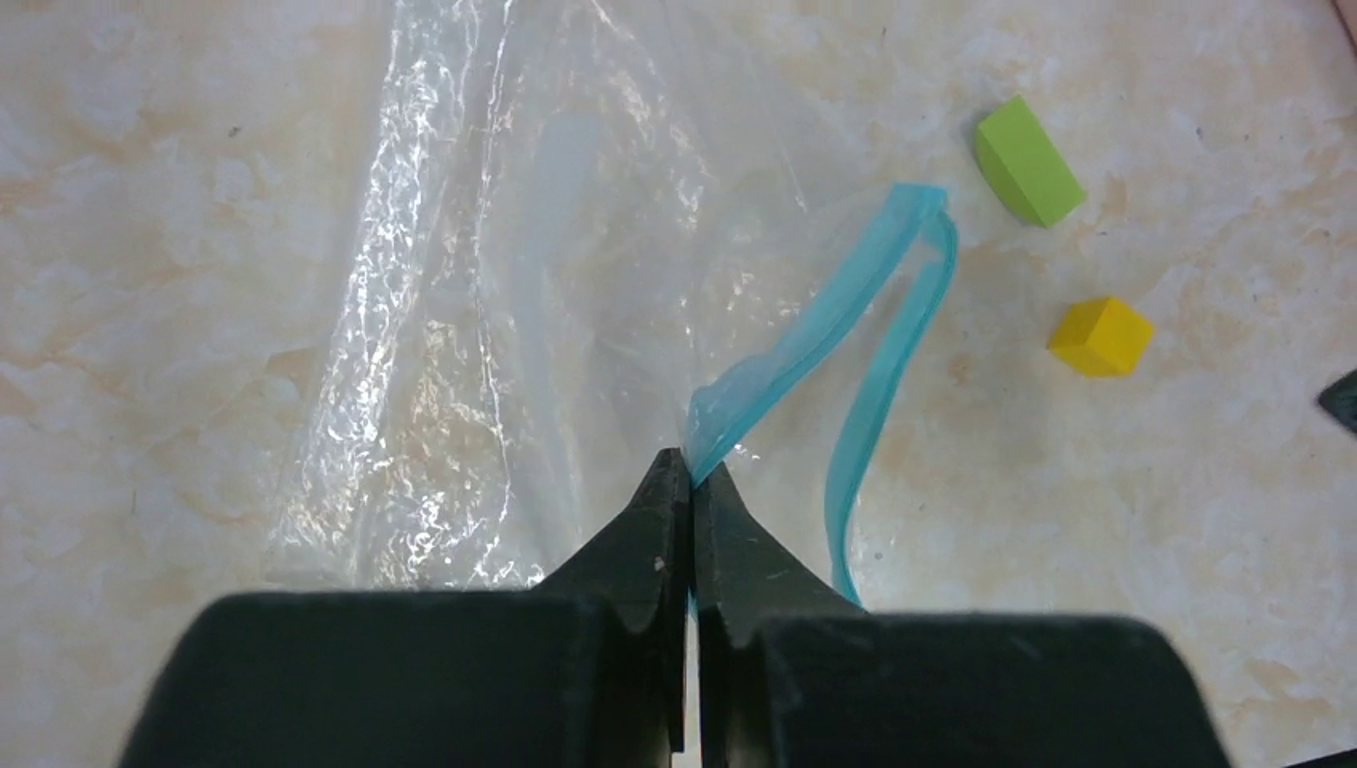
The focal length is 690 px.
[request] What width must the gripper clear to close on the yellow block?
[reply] Just about 0.034 metres.
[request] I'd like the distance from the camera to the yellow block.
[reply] It's roughly 0.288 metres from the lens.
